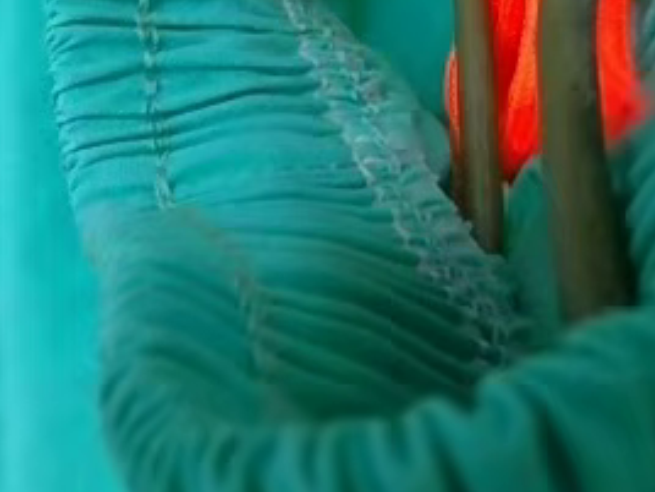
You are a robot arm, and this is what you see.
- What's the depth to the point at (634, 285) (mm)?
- Approximately 83 millimetres.
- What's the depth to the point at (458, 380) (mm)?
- Approximately 90 millimetres.
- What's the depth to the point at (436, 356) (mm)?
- Approximately 91 millimetres.
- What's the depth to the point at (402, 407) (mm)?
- Approximately 88 millimetres.
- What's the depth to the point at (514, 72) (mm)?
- Approximately 103 millimetres.
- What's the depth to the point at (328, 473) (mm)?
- Approximately 65 millimetres.
